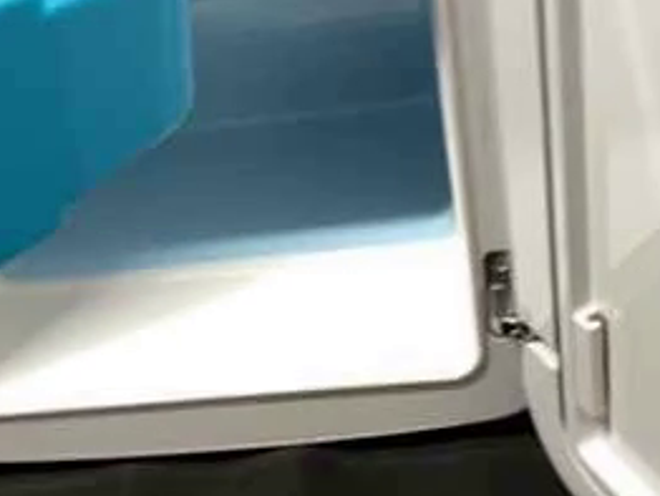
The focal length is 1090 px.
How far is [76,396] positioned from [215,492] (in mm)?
62

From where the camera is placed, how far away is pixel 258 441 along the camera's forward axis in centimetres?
40.8

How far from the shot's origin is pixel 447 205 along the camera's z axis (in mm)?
467

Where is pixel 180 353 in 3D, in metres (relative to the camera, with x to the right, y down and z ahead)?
(-0.057, 0.040, 0.420)

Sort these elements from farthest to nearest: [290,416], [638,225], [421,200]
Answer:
1. [421,200]
2. [290,416]
3. [638,225]

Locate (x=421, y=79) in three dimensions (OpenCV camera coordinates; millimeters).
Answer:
(46, -85, 546)

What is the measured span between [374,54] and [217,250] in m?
0.15

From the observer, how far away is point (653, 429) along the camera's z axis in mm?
312

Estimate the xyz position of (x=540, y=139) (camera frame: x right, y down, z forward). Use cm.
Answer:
(5.8, -3.0, 30.5)

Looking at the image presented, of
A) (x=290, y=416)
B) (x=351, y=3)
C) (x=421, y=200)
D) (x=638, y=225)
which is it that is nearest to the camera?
(x=638, y=225)

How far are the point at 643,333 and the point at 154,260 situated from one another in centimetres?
23.4

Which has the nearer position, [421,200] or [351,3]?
[421,200]

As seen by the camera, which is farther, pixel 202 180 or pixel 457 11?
pixel 202 180

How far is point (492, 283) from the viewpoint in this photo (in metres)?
0.37

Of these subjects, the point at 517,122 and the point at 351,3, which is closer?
the point at 517,122

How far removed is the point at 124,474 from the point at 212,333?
0.06 meters

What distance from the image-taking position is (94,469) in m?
0.42

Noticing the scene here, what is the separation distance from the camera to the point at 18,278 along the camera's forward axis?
1.546ft

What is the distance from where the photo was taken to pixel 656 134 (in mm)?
261

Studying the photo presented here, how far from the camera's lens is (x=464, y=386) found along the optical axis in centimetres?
39.0

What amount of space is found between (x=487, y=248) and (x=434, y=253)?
8.3 centimetres

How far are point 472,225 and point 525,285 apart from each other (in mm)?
27

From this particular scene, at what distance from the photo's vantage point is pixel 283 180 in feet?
1.66
